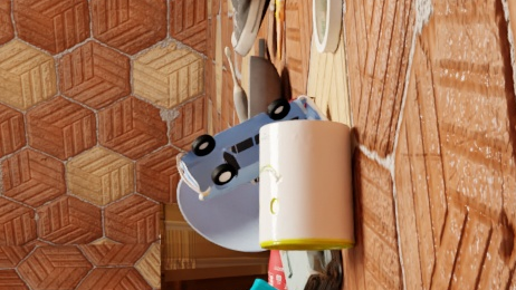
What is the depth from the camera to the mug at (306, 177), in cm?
89.3
